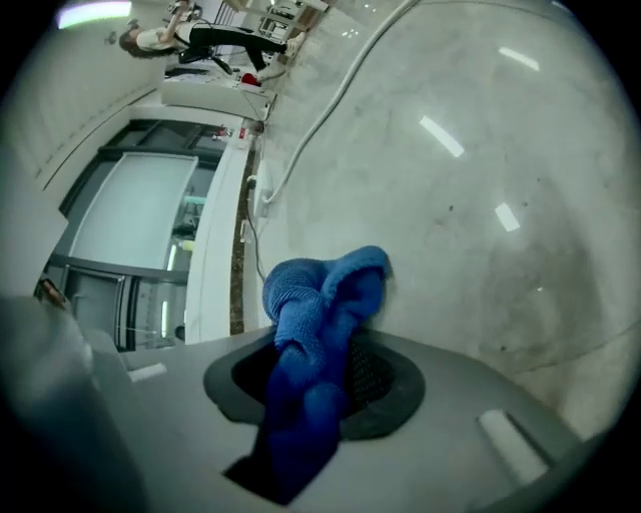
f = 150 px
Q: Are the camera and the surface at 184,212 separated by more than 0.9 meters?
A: yes
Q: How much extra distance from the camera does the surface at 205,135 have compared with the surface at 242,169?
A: About 0.33 meters further away.
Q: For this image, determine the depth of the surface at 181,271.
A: I'd estimate 0.98 meters.
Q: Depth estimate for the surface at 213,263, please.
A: Looks like 0.95 meters.
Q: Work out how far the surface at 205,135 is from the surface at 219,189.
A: My estimate is 1.65 meters.
